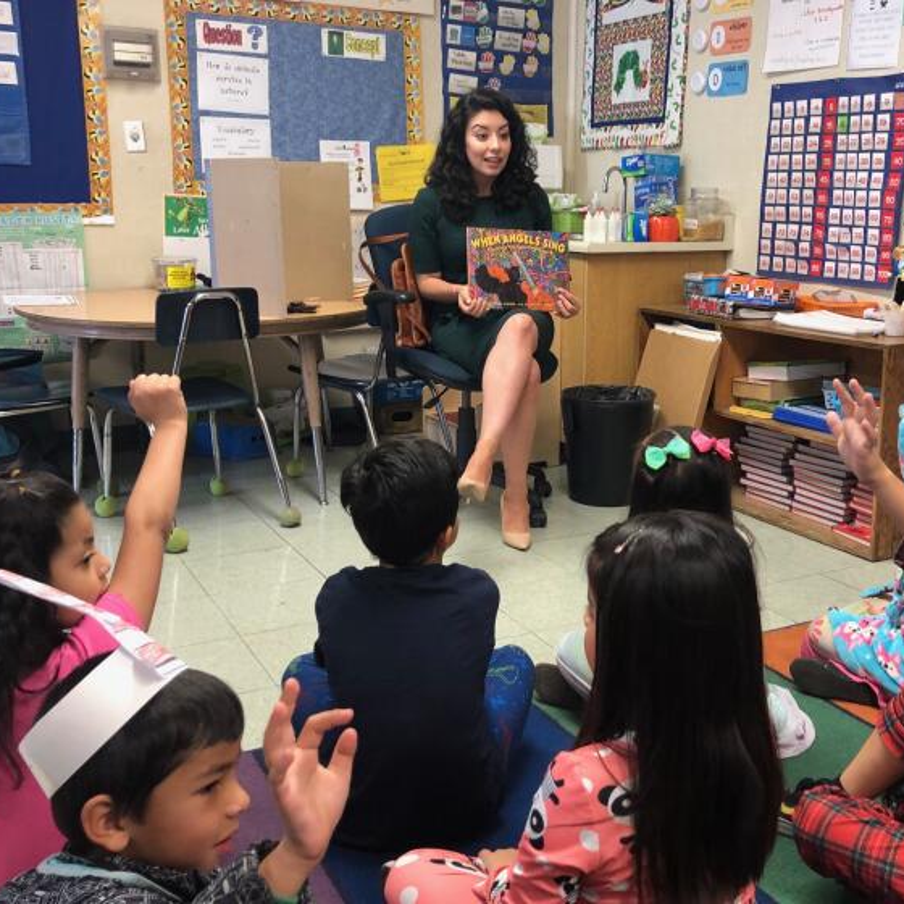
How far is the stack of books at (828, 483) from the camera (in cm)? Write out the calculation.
Edges: (828, 445), (828, 525)
True size ≈ 27.8 cm
Apparent size = 525 - 445 = 80 px
Focal length ≈ 1060 px
Distance = focal length * true size / apparent size = 1060 * 27.8 / 80 = 368.4 cm
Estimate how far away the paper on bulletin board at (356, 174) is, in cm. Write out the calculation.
Edges: (351, 140), (351, 210)
True size ≈ 32.6 cm
Apparent size = 210 - 140 = 70 px
Distance = focal length * true size / apparent size = 1060 * 32.6 / 70 = 493.7 cm
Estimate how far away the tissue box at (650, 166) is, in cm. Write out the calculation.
Edges: (619, 165), (681, 165)
True size ≈ 26.9 cm
Apparent size = 681 - 619 = 62 px
Distance = focal length * true size / apparent size = 1060 * 26.9 / 62 = 459.9 cm
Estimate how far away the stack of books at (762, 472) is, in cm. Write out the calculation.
Edges: (766, 427), (766, 501)
True size ≈ 27.3 cm
Apparent size = 501 - 427 = 74 px
Distance = focal length * true size / apparent size = 1060 * 27.3 / 74 = 391.1 cm
